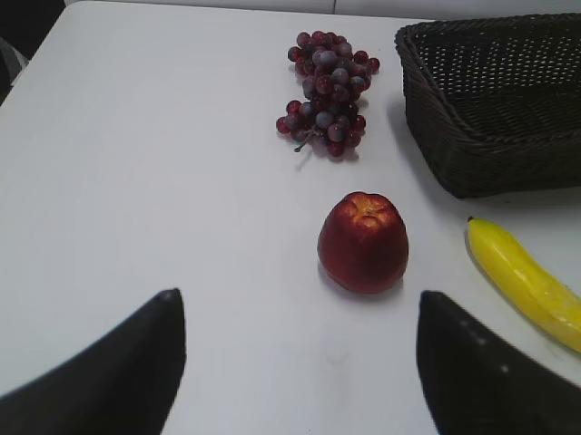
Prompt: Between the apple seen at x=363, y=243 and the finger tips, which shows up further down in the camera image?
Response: the finger tips

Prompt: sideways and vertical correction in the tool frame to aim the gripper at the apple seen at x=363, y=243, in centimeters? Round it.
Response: right by 5 / down by 7

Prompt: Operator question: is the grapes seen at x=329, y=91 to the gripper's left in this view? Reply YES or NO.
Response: NO

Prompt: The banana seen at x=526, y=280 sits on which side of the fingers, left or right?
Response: right

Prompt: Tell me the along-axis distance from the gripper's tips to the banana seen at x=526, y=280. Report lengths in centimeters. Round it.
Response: 22

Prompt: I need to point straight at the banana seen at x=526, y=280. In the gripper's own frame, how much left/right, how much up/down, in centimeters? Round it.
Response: right by 18 / down by 11

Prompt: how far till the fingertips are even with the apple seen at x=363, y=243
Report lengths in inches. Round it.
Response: 8

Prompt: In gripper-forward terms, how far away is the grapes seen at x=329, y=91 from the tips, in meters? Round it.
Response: 0.38

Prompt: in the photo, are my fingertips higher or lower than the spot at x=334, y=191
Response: lower

